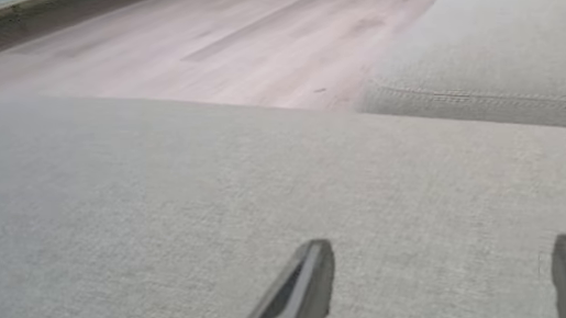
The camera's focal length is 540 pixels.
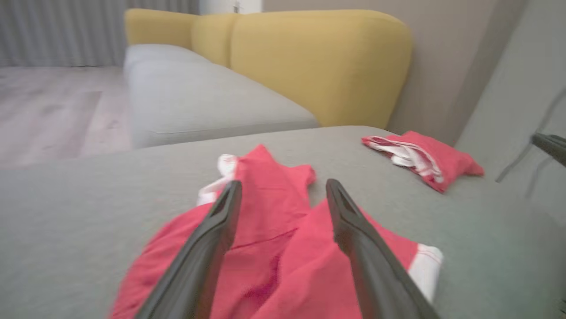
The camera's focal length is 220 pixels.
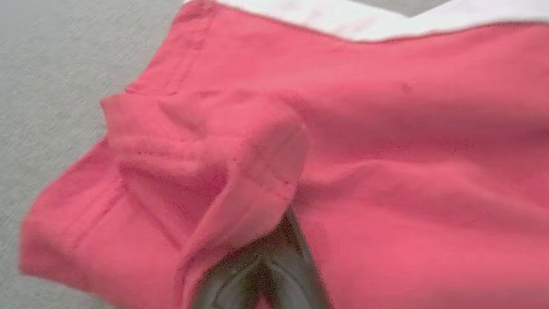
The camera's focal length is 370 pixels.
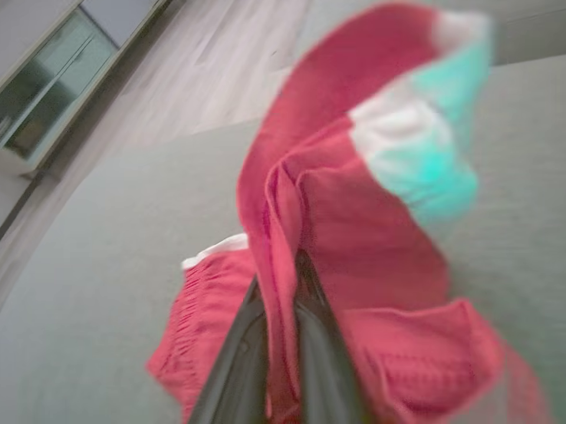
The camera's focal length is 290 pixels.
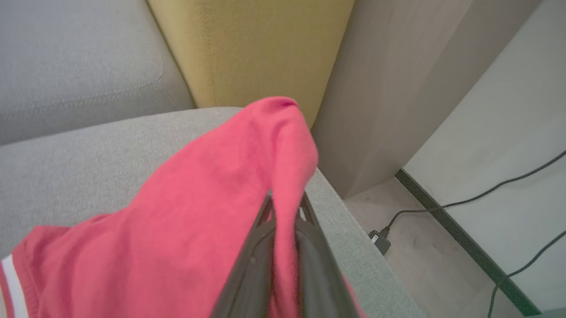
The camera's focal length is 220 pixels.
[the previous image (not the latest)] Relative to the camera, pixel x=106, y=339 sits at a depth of 27.5cm.
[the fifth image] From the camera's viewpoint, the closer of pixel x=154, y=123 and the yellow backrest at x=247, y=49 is pixel x=154, y=123.
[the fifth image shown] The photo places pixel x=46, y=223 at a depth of 17.2cm.
